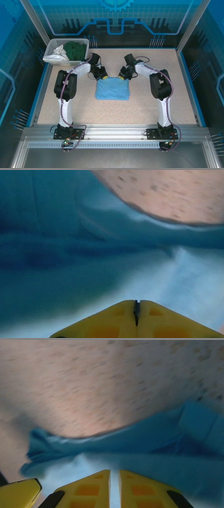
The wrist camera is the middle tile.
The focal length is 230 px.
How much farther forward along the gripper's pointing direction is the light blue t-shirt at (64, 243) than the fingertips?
Roughly 0.023 m ahead of the tips.

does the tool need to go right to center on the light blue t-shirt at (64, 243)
no

